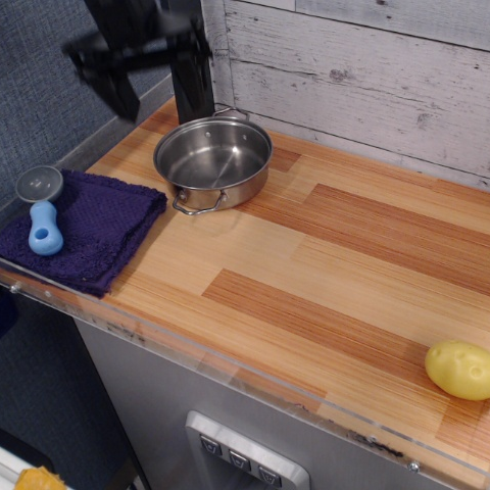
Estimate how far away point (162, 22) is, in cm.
42.1
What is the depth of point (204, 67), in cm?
45.8
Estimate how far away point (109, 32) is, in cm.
40.8
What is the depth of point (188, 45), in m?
0.424
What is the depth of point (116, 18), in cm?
40.0
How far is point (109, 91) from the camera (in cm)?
44.4
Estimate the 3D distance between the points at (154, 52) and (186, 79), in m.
0.029
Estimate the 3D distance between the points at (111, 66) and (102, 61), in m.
0.010
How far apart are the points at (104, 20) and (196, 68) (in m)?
0.066
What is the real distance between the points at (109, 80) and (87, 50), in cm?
2.6
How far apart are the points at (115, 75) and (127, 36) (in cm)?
4.1
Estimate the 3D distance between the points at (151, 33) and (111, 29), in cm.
2.6
